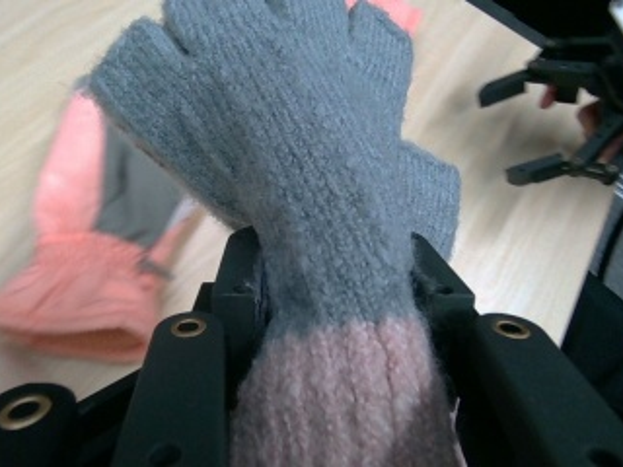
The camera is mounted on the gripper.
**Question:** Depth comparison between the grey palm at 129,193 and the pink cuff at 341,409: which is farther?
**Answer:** the grey palm

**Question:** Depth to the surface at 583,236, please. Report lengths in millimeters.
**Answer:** 398 millimeters

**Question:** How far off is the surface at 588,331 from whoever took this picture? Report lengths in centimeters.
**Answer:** 44 centimeters

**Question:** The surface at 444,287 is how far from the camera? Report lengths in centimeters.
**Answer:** 8 centimeters

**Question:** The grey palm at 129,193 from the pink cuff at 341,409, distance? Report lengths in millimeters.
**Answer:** 249 millimeters

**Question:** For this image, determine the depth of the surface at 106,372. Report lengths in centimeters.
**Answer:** 26 centimeters

